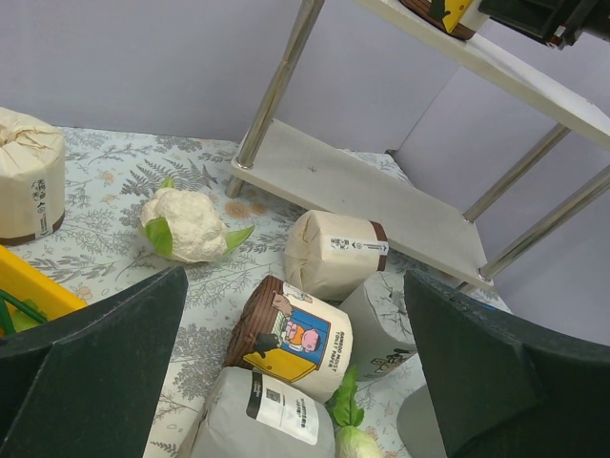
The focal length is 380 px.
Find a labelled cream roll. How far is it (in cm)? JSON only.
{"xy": [334, 252], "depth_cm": 48.1}
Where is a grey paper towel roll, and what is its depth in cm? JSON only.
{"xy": [376, 309], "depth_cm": 42.6}
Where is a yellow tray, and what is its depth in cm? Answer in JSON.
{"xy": [22, 281], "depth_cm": 34.3}
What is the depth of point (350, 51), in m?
0.717
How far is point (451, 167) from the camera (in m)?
0.892
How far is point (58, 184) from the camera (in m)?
0.411
